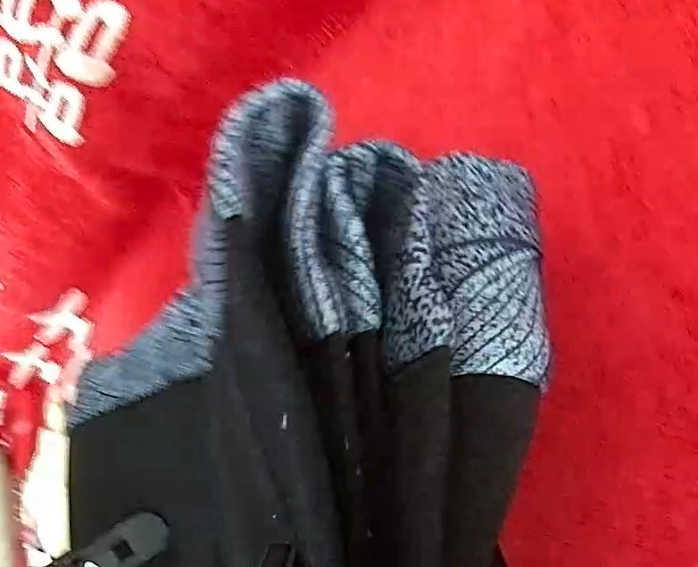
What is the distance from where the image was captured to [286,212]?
0.442 feet

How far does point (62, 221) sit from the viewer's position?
51.6 centimetres

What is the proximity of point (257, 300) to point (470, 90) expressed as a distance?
0.164 metres

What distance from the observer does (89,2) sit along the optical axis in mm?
289

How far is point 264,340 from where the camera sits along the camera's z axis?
12.3 centimetres

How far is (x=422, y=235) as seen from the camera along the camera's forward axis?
13.5 cm

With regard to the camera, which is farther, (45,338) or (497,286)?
(45,338)

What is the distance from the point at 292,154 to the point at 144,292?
471 millimetres

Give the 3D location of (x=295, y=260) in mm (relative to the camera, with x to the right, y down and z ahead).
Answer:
(-12, -6, 130)

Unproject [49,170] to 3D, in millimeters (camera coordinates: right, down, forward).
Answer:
(-271, -119, 446)

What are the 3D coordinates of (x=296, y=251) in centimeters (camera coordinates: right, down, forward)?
(-1.2, -0.8, 13.0)

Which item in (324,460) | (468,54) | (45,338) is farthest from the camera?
(45,338)

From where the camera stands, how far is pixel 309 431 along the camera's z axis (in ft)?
0.375

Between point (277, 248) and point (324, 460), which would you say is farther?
point (277, 248)

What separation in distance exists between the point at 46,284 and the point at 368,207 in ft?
2.059

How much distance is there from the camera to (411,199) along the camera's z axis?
14.1 cm

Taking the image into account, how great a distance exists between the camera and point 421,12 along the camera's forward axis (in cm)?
27.7

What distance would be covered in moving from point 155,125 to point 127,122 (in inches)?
0.90

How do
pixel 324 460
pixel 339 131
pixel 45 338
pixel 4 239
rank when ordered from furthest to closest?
pixel 45 338 → pixel 4 239 → pixel 339 131 → pixel 324 460

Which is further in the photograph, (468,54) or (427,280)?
(468,54)

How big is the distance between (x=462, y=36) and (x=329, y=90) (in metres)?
0.102

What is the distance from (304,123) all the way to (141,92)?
28.2cm

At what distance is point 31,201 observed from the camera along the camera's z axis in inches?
19.18
